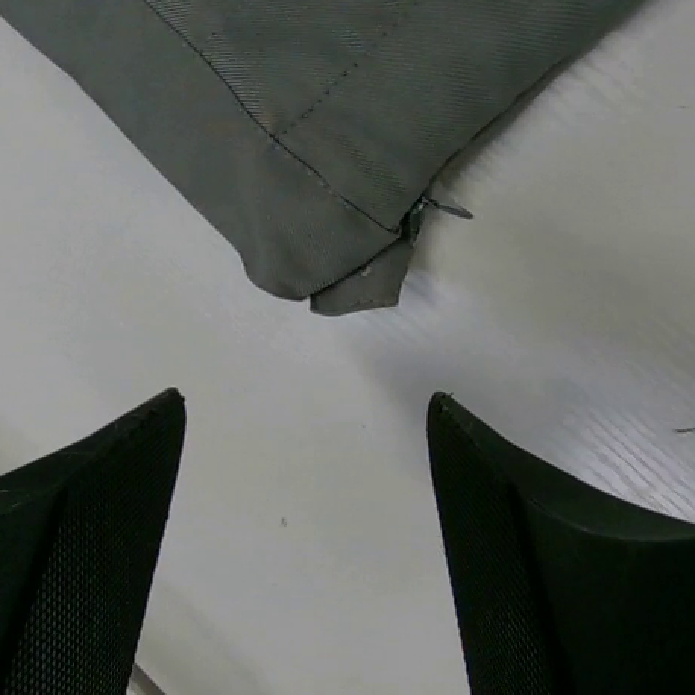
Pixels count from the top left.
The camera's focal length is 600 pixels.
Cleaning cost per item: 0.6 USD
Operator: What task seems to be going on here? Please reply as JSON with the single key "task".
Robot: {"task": "reaching for a piece of fabric on a light surface"}
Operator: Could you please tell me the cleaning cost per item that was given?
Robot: The cleaning cost given is 0.6 USD per item.
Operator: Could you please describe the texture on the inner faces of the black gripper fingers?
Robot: Fine, grid-like bumpy texture
Operator: Would the hand remain short of the clothing at (330, 58) following a 20 cm forward move along its axis?
Robot: No.
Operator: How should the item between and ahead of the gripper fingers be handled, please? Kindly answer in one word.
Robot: Gently
